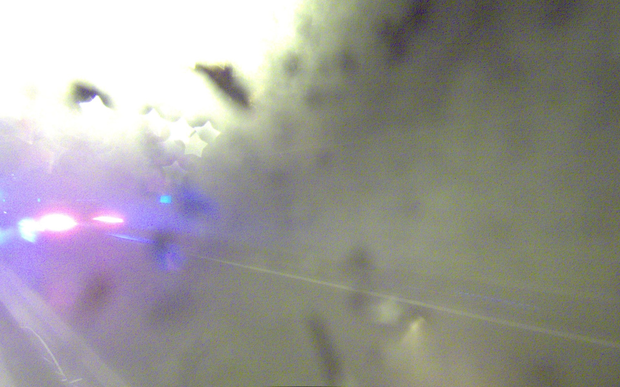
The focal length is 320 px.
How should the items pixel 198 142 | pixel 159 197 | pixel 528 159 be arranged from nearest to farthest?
1. pixel 528 159
2. pixel 198 142
3. pixel 159 197

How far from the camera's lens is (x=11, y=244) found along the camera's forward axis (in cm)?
1120

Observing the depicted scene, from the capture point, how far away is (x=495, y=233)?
5.26 meters

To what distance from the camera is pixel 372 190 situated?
22.4 ft

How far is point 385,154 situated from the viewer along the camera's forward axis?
6.59m

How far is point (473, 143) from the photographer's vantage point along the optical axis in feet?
18.3

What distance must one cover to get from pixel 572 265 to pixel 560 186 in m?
1.11

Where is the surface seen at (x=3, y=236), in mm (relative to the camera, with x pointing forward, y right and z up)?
(13607, -12745, -1815)

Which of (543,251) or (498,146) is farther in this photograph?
(498,146)

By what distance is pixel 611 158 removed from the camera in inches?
174

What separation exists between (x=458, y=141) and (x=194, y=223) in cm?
905

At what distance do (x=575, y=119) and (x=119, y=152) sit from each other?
17.2 metres

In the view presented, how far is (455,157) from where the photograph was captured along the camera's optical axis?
18.9 feet

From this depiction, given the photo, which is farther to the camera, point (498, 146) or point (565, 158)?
point (498, 146)

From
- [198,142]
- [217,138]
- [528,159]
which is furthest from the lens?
[198,142]

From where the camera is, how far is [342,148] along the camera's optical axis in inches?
290

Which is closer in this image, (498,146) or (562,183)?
(562,183)

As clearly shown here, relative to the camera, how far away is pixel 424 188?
6.14 meters

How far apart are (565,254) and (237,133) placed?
26.8 feet

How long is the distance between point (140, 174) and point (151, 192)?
54.7 inches

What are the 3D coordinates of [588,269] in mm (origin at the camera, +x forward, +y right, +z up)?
(4458, 3923, -1037)

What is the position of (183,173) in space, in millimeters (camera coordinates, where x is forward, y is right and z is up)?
(12038, -4528, 711)

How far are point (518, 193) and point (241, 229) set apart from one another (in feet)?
23.0
